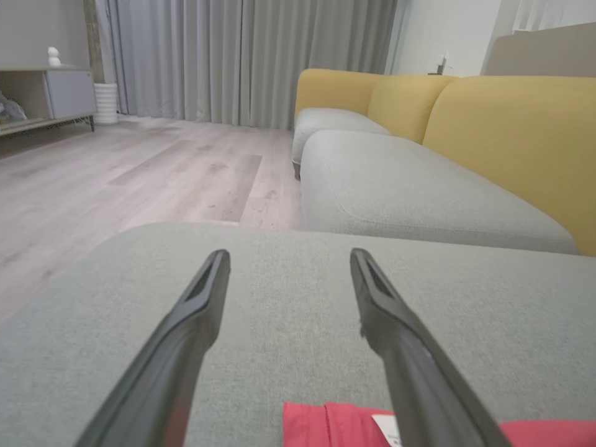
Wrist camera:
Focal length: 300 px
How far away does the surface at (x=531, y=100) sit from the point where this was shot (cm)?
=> The depth is 92.0 centimetres.
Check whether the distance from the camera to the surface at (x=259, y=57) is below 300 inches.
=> yes
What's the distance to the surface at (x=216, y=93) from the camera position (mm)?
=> 3458 millimetres, roughly.
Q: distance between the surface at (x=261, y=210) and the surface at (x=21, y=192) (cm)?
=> roughly 110.6 centimetres
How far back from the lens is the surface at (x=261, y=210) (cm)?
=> Its depth is about 142.6 centimetres.
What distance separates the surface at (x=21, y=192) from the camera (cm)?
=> It's roughly 132.4 centimetres from the lens.
